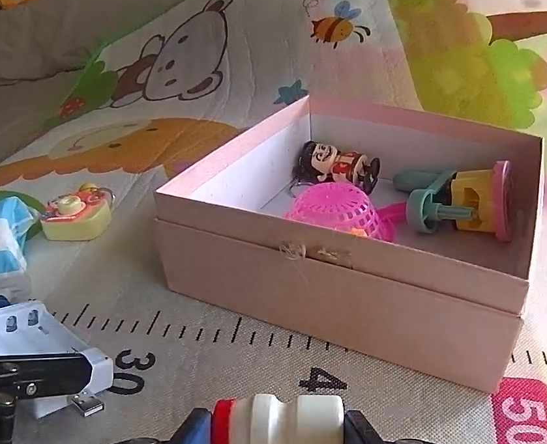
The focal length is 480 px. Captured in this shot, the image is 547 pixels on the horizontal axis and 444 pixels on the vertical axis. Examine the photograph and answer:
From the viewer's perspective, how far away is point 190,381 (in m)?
0.23

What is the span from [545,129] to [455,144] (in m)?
0.14

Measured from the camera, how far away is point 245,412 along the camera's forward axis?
0.398 feet

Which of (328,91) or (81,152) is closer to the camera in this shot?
(81,152)

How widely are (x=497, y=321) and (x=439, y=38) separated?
1.351 feet

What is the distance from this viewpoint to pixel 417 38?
514mm

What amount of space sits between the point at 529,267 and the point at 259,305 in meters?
0.14

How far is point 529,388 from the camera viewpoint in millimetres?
208

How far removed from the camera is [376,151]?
1.259ft

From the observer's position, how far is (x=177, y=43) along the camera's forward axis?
77.2 cm

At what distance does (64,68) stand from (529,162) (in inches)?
57.51

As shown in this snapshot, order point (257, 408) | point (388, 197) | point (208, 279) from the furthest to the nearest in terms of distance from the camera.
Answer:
point (388, 197) > point (208, 279) > point (257, 408)

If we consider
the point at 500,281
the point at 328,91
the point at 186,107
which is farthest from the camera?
the point at 186,107

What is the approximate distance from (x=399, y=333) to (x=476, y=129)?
0.19 metres

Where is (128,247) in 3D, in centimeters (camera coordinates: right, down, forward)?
(-10.4, 1.7, 34.0)

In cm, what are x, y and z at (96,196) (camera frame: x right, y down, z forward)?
(-14.2, -2.3, 37.4)

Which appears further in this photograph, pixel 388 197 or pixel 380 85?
pixel 380 85

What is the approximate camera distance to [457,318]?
0.645 feet

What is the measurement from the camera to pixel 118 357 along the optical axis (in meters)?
0.25

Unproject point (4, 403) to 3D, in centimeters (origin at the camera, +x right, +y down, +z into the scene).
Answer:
(-8.8, 5.6, 13.3)

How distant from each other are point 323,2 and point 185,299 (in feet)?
1.56

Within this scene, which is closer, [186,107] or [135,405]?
[135,405]

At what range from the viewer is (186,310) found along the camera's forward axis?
27.6cm
